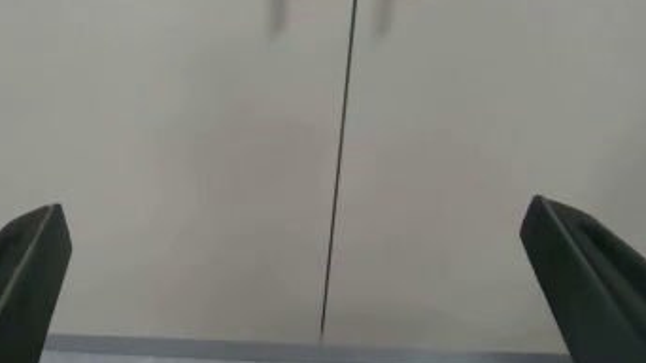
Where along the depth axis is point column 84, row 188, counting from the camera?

Around 0.607 meters.

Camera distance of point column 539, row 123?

Its depth is about 0.588 meters.

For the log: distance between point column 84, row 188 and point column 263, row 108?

Approximately 0.206 meters.

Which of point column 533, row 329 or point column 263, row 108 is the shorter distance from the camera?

Point column 263, row 108 is in front.

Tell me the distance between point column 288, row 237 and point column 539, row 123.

roughly 0.267 meters

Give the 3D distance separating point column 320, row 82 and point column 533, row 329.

Looks like 0.429 meters.

